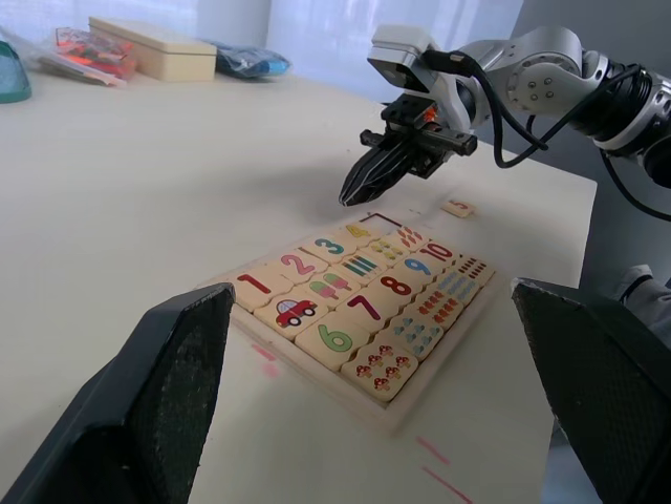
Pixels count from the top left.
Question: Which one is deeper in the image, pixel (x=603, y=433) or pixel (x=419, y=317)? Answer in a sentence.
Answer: Given pixel (x=419, y=317) and pixel (x=603, y=433), the farther one from the lens is pixel (x=419, y=317).

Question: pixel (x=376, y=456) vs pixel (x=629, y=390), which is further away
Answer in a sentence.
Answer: Between pixel (x=376, y=456) and pixel (x=629, y=390), the object deeper in the scene is pixel (x=376, y=456).

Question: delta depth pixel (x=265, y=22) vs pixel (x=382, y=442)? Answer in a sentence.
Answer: The additional distance from the camera to pixel (x=265, y=22), beyond pixel (x=382, y=442), is 92.8 cm.

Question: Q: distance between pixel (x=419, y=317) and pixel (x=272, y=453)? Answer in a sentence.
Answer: The estimated distance from pixel (x=272, y=453) to pixel (x=419, y=317) is 12.3 cm.

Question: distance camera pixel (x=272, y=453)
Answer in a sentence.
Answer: The distance from the camera to pixel (x=272, y=453) is 15.5 cm.

